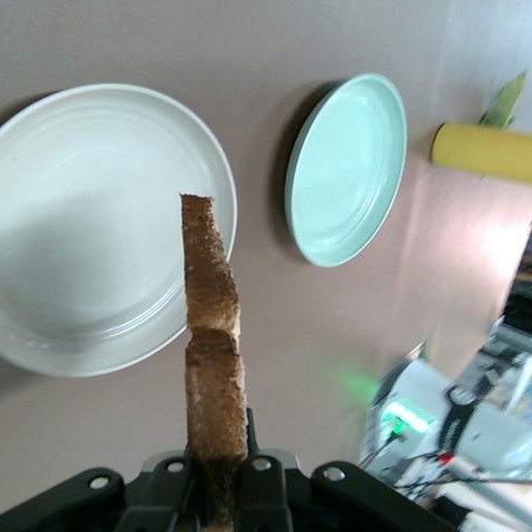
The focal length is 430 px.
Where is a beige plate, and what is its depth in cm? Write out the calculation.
Location: (29, 331)
Edge pixels: (3, 357), (173, 100)
Span in the image = sqrt((173 - 3)**2 + (357 - 100)**2) = 308 px
True span ~ 19.0 cm
Distance = focal length * true span / span in the image = 430 * 19.0 / 308 = 26.5 cm
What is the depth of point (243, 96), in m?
0.344
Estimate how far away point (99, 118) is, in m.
0.261
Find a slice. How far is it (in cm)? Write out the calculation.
Location: (211, 355)
Edge pixels: (185, 363), (242, 361)
Span in the image = sqrt((242 - 185)**2 + (363 - 361)**2) = 57 px
True span ~ 1.7 cm
Distance = focal length * true span / span in the image = 430 * 1.7 / 57 = 12.8 cm
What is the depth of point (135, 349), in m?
0.329
